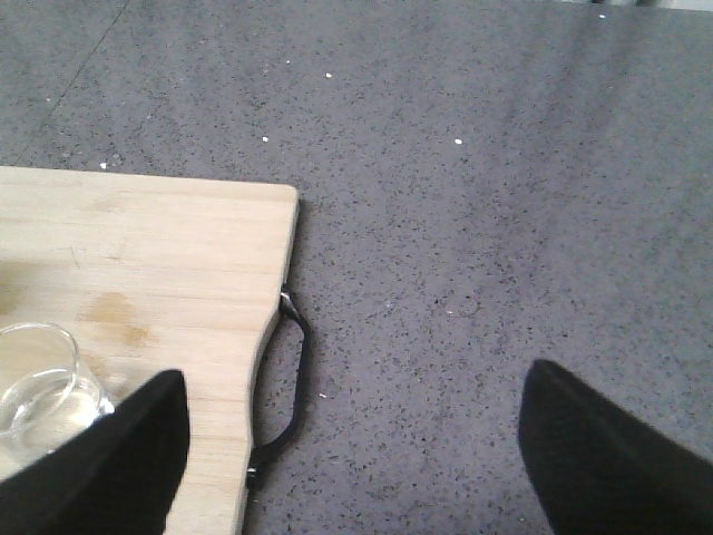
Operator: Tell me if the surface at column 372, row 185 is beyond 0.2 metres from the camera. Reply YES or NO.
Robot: YES
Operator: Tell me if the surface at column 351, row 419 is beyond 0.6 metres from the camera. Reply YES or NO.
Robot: NO
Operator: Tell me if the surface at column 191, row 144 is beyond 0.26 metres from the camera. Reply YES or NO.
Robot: YES
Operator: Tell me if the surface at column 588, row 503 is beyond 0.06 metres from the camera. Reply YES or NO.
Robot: YES
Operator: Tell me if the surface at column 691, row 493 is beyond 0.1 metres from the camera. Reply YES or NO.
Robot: NO
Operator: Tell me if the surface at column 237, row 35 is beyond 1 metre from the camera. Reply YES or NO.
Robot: NO
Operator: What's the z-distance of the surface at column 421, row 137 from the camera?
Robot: 0.439 metres
